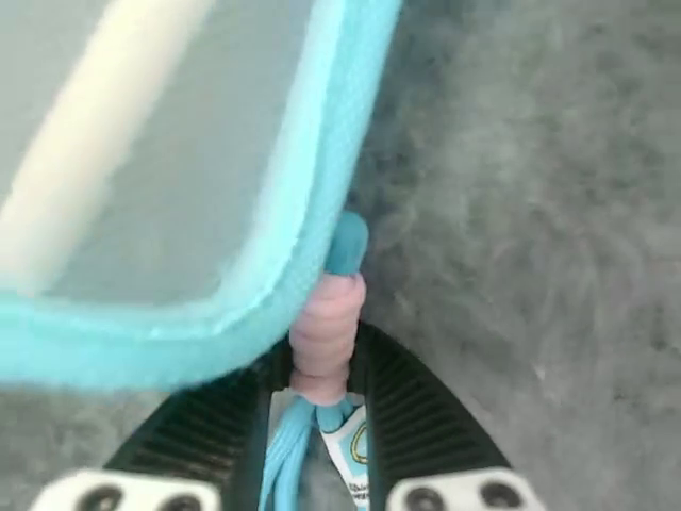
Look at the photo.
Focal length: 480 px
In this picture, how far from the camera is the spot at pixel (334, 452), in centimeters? 13.3 cm
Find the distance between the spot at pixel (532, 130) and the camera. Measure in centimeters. 12.2 cm
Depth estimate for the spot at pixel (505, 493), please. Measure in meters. 0.076 m
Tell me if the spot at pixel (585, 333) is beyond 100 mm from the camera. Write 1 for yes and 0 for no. 1
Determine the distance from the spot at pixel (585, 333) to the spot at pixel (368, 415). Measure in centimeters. 7.5 cm
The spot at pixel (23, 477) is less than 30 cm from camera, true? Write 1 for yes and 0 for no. 1
